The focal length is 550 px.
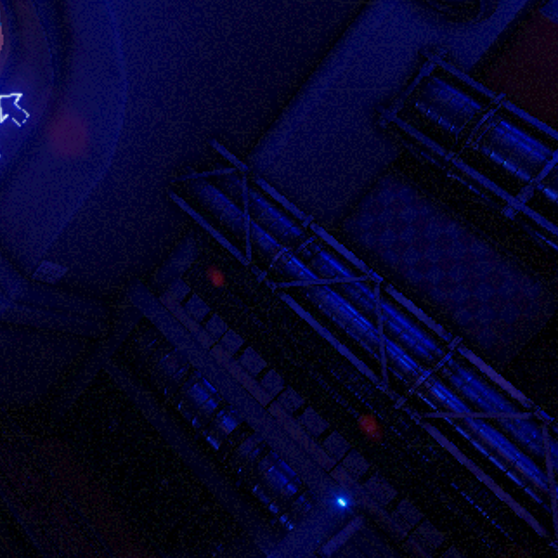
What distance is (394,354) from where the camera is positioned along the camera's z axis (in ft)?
44.6

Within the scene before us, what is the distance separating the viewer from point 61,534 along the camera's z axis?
46.5 ft

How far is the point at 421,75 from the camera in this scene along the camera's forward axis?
60.5 feet

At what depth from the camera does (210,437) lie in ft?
54.6

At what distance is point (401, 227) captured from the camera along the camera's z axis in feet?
62.7

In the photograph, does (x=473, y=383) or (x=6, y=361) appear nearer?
(x=473, y=383)

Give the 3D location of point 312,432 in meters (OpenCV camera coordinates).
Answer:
(0.96, 4.40, 15.29)

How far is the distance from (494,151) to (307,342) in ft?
26.9

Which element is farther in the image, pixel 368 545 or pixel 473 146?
pixel 473 146

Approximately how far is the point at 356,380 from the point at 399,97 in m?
9.19

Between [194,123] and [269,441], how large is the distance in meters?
9.21

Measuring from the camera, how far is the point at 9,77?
1662 cm

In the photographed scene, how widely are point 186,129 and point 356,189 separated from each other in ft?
21.2

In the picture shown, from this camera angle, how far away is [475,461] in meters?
13.3

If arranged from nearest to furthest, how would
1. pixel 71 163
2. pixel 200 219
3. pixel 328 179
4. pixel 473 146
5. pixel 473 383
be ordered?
pixel 473 383 → pixel 71 163 → pixel 200 219 → pixel 473 146 → pixel 328 179

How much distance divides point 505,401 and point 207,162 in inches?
433

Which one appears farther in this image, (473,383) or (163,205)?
(163,205)

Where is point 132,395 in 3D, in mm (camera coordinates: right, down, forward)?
(-4680, 3812, 17438)

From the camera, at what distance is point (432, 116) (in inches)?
735

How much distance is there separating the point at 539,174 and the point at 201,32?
10.1m

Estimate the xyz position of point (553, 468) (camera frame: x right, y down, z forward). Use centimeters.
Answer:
(648, 451, 1260)

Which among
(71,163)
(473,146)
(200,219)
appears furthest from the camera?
(473,146)

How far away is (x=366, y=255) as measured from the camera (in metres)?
19.3
